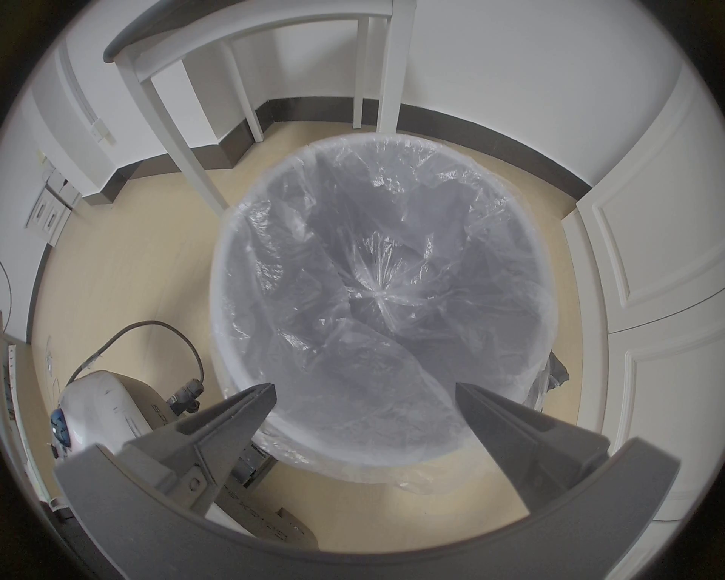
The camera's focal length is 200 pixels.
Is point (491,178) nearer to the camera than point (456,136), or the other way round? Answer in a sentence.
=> Between point (491,178) and point (456,136), the nearer to the camera turns out to be point (491,178).
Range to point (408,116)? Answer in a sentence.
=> The depth of point (408,116) is 48.8 centimetres.
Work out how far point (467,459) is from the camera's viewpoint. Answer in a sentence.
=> The camera is separated from point (467,459) by 26.1 centimetres.
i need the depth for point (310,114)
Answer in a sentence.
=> The camera sees point (310,114) at a depth of 52.0 centimetres.
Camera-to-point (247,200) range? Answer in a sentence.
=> The distance from the camera to point (247,200) is 11.7 centimetres.
